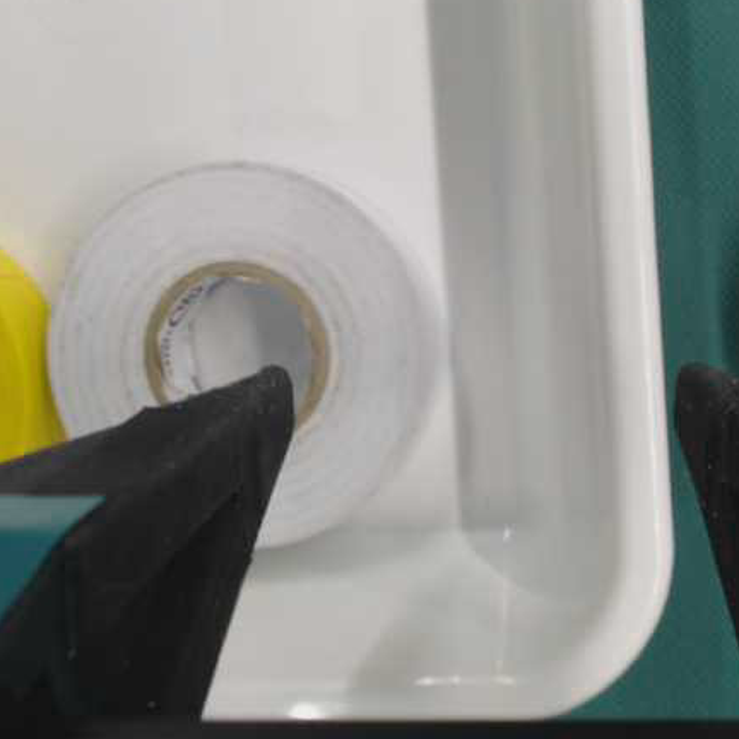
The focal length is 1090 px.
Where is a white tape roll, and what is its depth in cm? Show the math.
Pixel: (224, 272)
Edge pixels: (86, 244), (412, 435)
Span in the image = √((412 - 86)² + (435 - 244)²) = 378 px
Real span ≈ 7.5 cm
Distance = focal length · real span / span in the image = 1090 · 7.5 / 378 = 21.6 cm
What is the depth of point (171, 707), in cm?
12.4
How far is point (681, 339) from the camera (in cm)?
22.4
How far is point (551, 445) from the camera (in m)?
0.222
